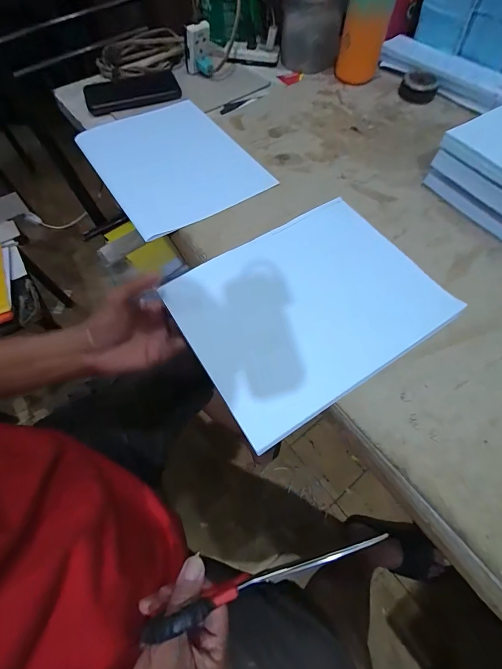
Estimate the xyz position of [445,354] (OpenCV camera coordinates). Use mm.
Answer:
(210, 21, 348)

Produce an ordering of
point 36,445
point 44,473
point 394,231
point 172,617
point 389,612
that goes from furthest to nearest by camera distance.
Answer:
point 389,612, point 394,231, point 36,445, point 44,473, point 172,617

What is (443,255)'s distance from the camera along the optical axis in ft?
1.34

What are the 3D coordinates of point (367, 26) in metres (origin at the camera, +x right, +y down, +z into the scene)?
(0.188, -0.497, 0.521)

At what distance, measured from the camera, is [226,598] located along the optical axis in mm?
292

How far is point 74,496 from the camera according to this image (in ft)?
1.12

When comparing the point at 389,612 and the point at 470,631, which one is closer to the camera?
the point at 470,631

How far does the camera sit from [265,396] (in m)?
0.32

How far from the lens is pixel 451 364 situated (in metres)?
0.34

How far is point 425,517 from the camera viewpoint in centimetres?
29.0

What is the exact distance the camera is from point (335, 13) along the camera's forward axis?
53.7cm

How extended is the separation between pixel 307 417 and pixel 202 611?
191 mm

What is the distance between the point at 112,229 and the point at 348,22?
64.1 centimetres

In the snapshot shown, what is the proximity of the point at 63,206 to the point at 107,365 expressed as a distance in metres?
1.43

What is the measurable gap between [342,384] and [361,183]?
1.029 ft

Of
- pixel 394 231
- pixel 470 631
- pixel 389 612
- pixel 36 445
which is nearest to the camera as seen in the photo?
pixel 36 445

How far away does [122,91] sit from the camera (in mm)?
584

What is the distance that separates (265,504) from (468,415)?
0.74m

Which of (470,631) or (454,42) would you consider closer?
(454,42)

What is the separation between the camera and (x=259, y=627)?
0.43 m

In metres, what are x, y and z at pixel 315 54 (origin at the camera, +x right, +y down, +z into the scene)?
(0.118, -0.513, 0.592)

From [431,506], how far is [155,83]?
2.552ft

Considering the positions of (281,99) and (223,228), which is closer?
(223,228)
